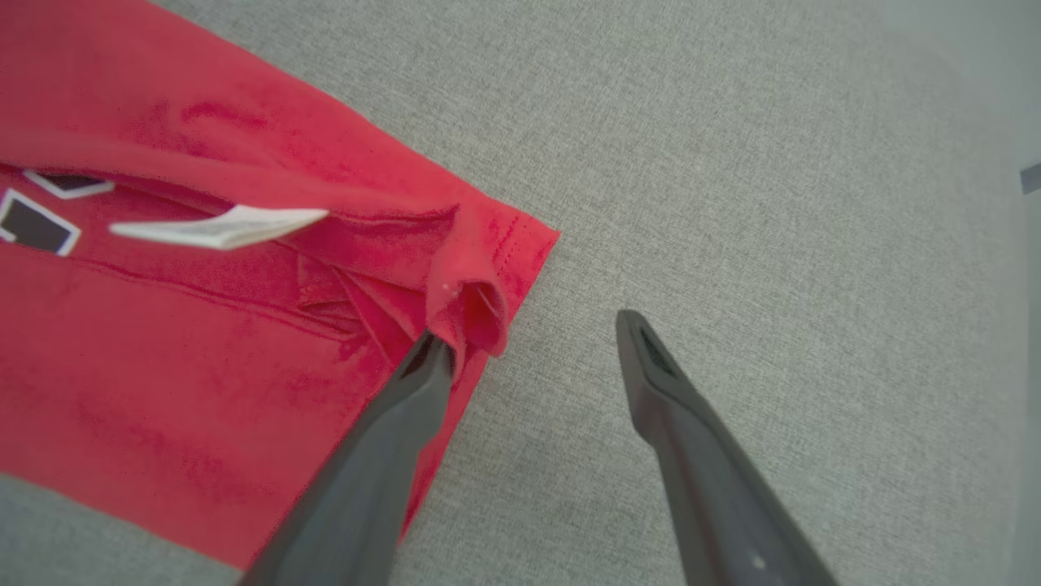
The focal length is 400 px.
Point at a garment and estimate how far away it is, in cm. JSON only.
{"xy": [197, 359], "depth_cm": 12.6}
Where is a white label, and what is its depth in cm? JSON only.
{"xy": [244, 226], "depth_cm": 10.6}
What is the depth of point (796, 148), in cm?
19.6
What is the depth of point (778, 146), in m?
0.193
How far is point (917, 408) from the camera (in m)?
0.180
